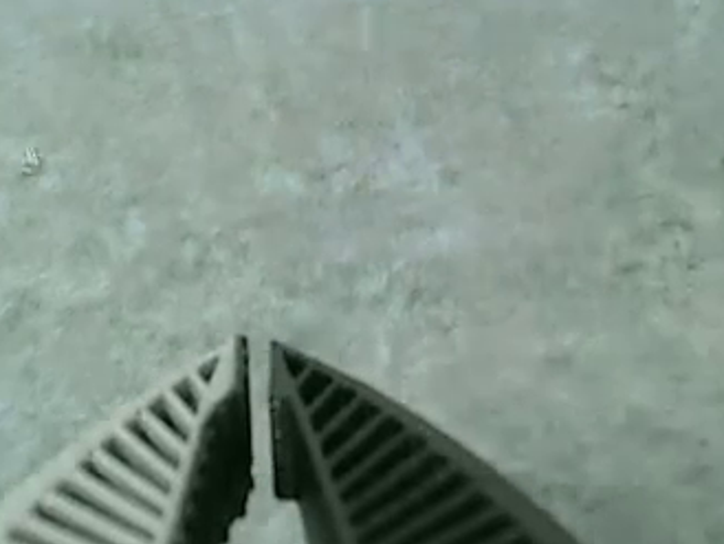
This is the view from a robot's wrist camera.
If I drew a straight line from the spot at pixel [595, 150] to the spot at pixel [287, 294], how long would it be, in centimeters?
That's roughly 8.9 centimeters.
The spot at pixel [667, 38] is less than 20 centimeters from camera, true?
no
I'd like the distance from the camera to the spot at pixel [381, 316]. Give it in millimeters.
It's roughly 232 millimeters from the lens.
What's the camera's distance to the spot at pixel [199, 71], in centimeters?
It's roughly 29.0 centimeters from the lens.
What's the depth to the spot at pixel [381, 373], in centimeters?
Depth: 22.4 centimeters.
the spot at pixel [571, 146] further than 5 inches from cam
yes
